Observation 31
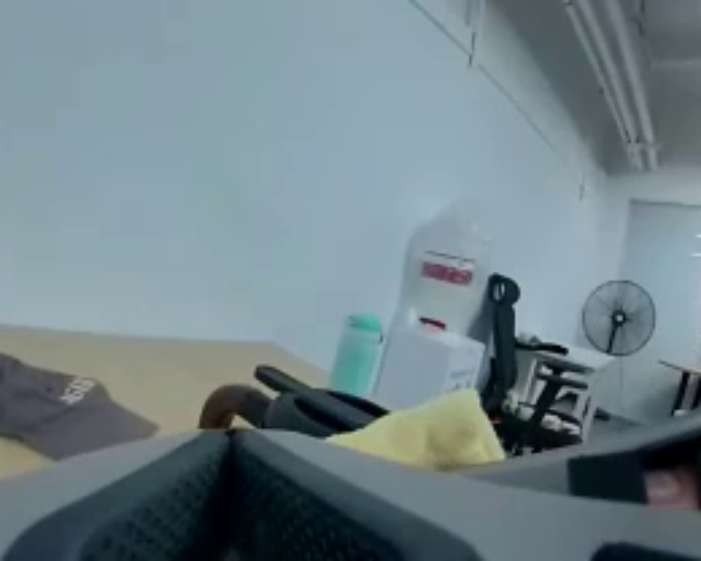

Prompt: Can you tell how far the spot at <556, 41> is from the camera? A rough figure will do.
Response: Looks like 288cm.

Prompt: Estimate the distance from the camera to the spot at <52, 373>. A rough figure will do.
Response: The spot at <52, 373> sits about 46cm away.

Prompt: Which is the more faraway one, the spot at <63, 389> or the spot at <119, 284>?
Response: The more distant is the spot at <119, 284>.

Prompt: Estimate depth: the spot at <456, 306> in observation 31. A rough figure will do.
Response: It's roughly 169cm from the lens.

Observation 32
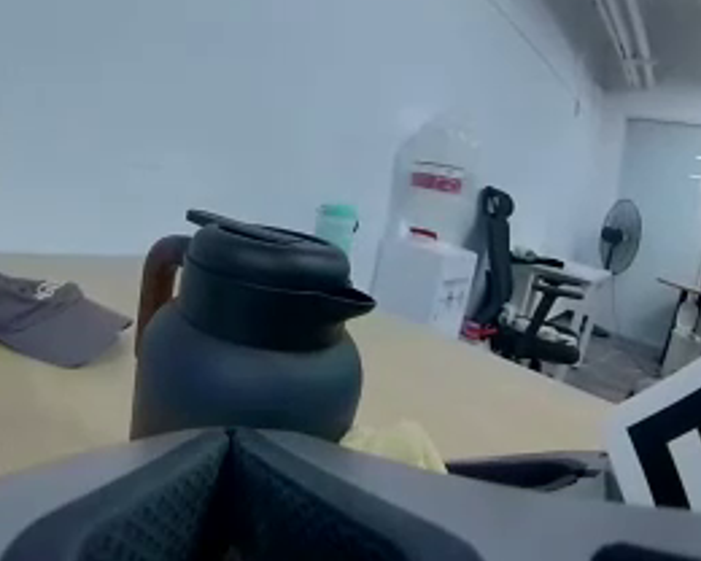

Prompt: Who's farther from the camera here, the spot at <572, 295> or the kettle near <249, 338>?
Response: The spot at <572, 295> lies farther out.

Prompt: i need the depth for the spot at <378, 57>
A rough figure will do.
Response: It's roughly 144cm from the lens.

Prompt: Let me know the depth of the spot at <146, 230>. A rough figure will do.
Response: 98cm, roughly.

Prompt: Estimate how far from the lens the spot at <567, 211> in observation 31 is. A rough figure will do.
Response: I'd estimate 339cm.

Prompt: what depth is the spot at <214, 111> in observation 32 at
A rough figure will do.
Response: Depth: 102cm.

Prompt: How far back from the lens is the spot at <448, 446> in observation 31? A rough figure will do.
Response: It's 16cm away.

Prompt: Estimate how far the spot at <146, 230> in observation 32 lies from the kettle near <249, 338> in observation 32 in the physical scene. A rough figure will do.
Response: Approximately 92cm.

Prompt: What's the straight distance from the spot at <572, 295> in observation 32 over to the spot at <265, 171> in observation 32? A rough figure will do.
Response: Estimated: 165cm.

